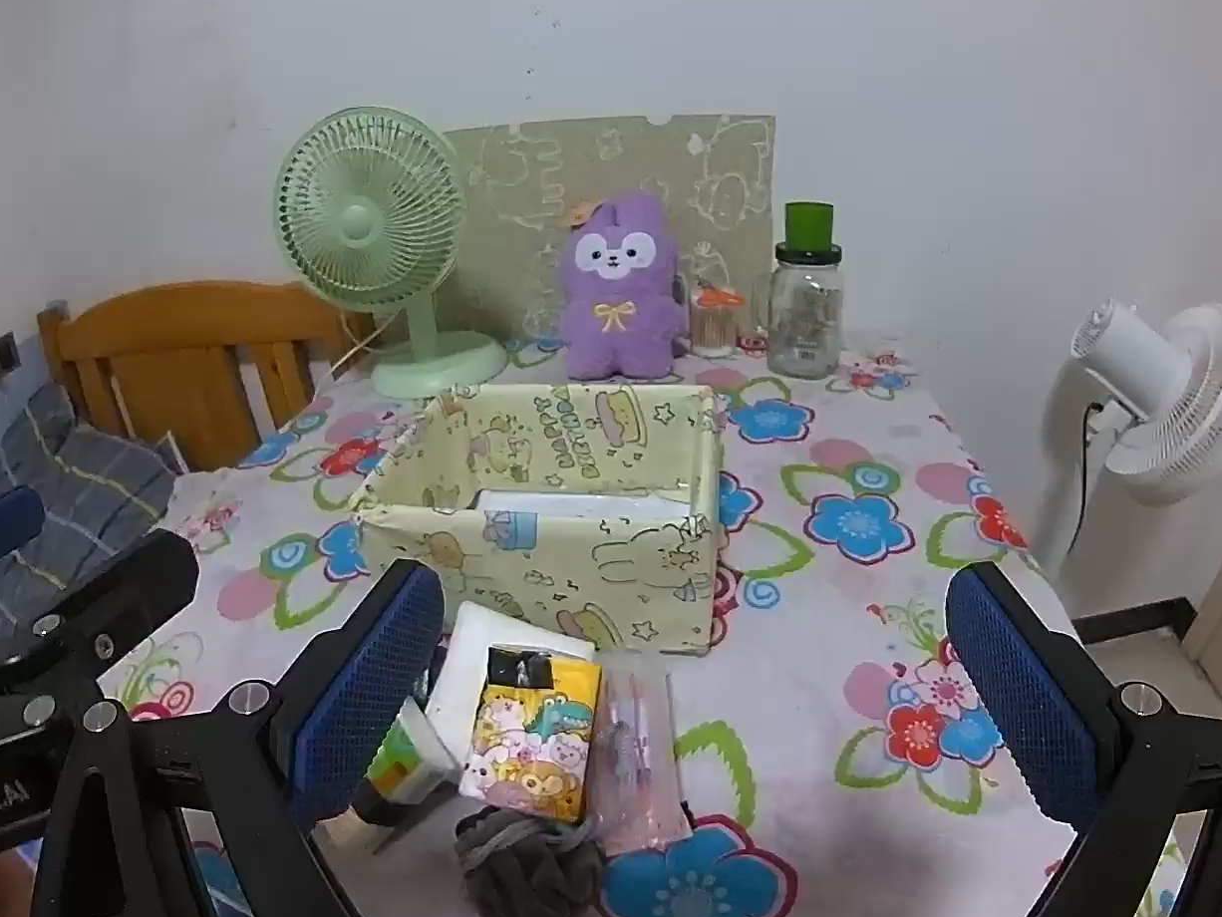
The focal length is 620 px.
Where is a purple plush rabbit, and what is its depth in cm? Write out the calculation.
Position in the image: (623, 318)
Endpoints: (562, 287), (672, 284)
Apparent size = √((672 - 562)² + (287 - 284)²) = 110 px
Real size ≈ 12.6 cm
Depth = focal length × real size / apparent size = 620 × 12.6 / 110 = 71.0 cm
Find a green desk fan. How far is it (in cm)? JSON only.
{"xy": [368, 205], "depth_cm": 50.8}
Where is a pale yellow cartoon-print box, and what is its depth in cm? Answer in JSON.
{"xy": [617, 583], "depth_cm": 29.7}
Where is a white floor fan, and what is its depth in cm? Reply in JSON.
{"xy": [1182, 408], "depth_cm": 57.8}
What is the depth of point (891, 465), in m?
0.50
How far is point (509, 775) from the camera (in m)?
0.21
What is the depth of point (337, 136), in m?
0.48
